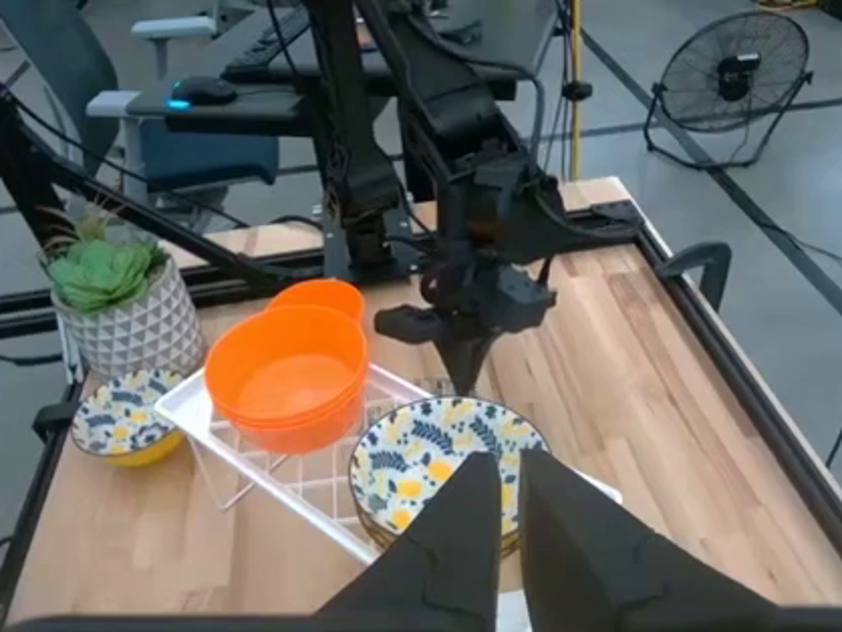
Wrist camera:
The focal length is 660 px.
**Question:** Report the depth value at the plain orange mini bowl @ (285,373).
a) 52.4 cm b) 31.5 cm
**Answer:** a

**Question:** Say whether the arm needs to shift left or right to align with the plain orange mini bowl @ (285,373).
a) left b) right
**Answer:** a

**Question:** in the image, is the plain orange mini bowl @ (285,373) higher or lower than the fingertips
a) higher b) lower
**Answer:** a

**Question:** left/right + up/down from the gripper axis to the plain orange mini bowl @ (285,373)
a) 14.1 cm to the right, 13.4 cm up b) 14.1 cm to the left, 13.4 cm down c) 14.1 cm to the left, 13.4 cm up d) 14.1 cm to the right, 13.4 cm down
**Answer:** b

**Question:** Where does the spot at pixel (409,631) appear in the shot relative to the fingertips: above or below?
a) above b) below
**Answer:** b

